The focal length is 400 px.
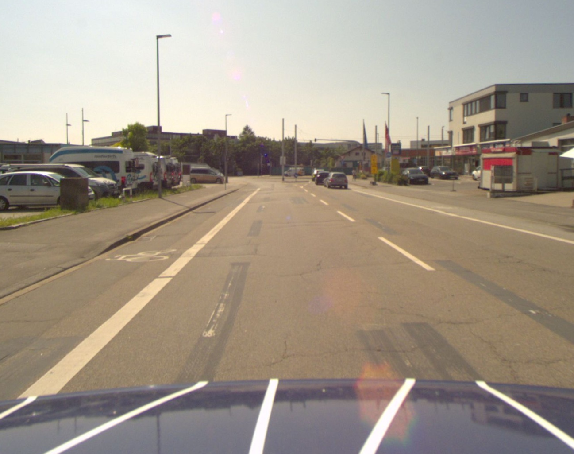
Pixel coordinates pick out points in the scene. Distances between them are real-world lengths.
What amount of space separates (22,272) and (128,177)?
15512mm

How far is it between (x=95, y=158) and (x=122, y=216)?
28.9 feet

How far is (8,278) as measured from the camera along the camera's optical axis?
21.7ft

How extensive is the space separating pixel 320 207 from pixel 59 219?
399 inches

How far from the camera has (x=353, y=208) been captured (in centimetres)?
1718

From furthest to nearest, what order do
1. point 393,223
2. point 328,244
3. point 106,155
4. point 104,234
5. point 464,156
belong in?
point 464,156 → point 106,155 → point 393,223 → point 104,234 → point 328,244

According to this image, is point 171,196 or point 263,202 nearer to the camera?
point 263,202

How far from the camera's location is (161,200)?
70.6ft

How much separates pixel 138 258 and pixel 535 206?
55.4 feet

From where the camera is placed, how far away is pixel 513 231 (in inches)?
438

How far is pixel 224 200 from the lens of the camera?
77.7ft

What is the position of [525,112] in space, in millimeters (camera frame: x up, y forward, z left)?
(13225, 45739, -27241)

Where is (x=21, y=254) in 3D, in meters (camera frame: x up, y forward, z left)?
(-0.54, 8.12, 5.38)

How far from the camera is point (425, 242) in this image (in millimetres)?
9351

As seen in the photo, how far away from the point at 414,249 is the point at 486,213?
9.37 metres

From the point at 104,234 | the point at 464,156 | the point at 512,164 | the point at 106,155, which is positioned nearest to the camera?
the point at 104,234

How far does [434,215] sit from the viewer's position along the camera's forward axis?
15.3 metres

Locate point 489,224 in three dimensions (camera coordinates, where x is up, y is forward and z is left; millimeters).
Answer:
(144, 12874, -6304)

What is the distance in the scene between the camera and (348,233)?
10.8 m

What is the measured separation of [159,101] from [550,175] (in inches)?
892

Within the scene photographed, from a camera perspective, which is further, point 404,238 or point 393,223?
point 393,223

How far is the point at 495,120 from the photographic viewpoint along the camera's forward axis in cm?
4626

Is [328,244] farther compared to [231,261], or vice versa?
[328,244]
